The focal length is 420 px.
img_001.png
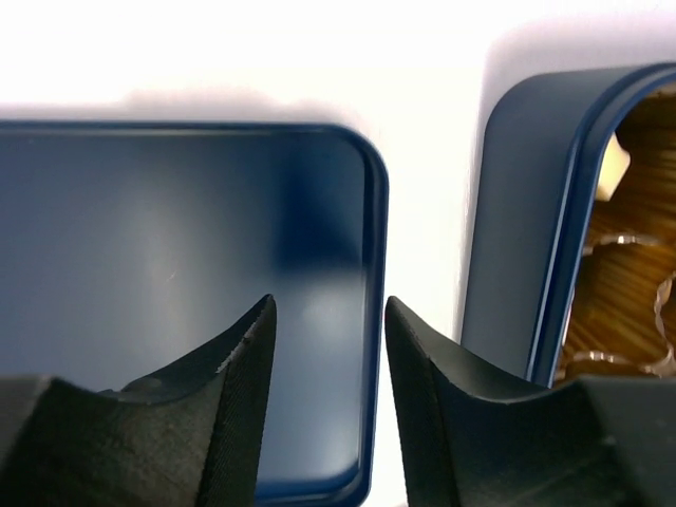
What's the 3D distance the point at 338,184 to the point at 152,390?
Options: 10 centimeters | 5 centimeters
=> 10 centimeters
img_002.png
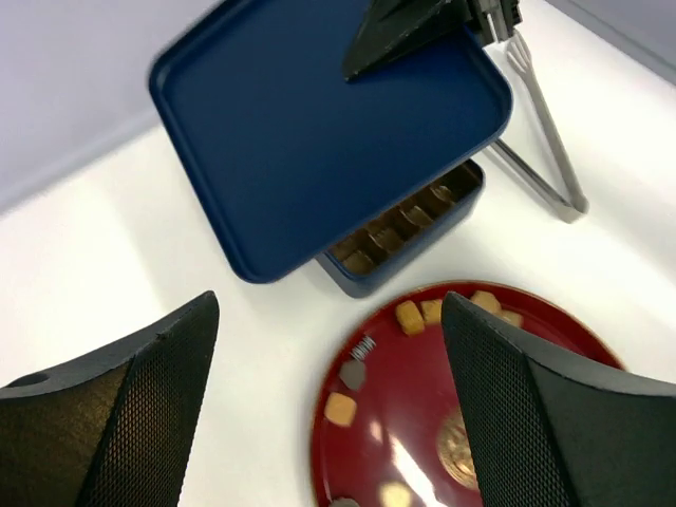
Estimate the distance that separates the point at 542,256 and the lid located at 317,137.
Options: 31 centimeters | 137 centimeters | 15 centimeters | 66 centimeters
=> 31 centimeters
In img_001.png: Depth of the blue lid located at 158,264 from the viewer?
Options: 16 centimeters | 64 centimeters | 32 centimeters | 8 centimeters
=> 16 centimeters
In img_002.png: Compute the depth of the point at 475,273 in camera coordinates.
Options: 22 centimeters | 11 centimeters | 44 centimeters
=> 44 centimeters
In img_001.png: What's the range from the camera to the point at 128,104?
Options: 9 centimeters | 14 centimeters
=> 14 centimeters
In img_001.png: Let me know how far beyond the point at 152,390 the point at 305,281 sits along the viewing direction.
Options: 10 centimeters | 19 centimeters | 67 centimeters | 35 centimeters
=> 10 centimeters
